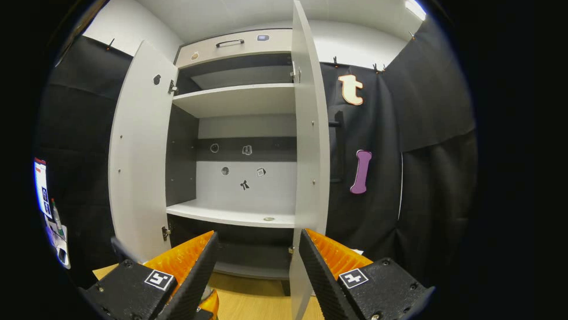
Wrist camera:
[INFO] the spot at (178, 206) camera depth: 57.9 cm.
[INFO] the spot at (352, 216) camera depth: 98.2 cm.
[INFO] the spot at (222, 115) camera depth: 79.6 cm.
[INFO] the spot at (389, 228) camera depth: 95.3 cm.
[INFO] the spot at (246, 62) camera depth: 57.9 cm.
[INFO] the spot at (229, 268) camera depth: 47.0 cm.
